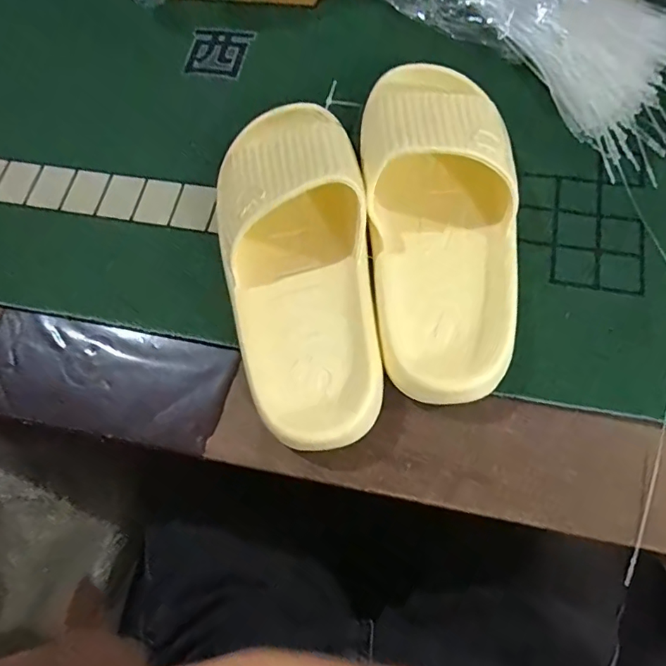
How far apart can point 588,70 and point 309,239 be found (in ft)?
0.79

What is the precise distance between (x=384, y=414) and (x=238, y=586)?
21.3 centimetres

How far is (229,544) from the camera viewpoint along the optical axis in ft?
1.41

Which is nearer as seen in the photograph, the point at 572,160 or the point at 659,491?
the point at 659,491

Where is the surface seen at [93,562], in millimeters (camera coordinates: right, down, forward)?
(-233, 224, 502)

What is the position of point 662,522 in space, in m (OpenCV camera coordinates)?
(0.185, 0.106, 0.289)

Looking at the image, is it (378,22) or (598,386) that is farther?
(378,22)

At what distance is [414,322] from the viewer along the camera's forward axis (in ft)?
1.06

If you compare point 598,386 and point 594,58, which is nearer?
point 598,386

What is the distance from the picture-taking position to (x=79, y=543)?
19.35 inches

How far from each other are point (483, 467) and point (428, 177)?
20.1 cm

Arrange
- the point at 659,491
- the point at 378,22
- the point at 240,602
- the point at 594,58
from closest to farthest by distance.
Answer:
the point at 659,491, the point at 594,58, the point at 240,602, the point at 378,22

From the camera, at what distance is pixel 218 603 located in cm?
41.5

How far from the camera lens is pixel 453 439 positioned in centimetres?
31.5

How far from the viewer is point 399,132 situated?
32.1 centimetres

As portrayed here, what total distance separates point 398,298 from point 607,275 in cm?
14.1

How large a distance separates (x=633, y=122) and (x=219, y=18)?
368 mm

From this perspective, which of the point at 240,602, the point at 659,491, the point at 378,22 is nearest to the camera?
the point at 659,491

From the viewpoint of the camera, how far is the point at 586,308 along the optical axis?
1.098ft

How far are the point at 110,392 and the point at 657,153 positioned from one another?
41.9 centimetres

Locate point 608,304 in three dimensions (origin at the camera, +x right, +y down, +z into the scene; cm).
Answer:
(17.9, -1.9, 33.4)

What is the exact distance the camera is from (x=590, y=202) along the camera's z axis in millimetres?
364

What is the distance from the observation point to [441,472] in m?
0.31
